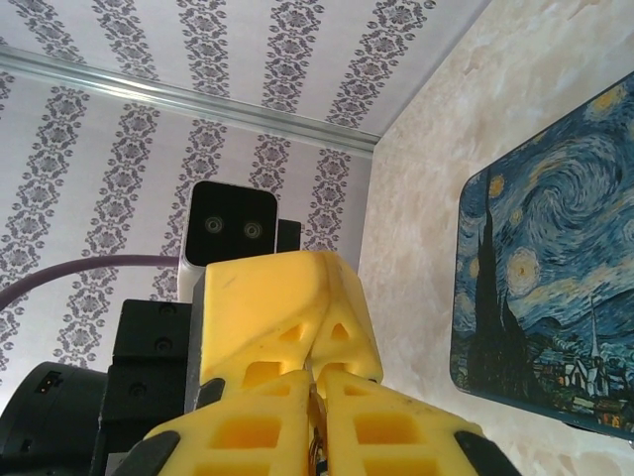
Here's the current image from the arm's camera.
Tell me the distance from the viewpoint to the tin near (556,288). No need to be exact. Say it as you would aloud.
sixteen centimetres

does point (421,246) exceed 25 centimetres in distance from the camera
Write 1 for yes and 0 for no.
1

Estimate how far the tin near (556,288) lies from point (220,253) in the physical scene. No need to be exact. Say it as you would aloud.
fifteen centimetres

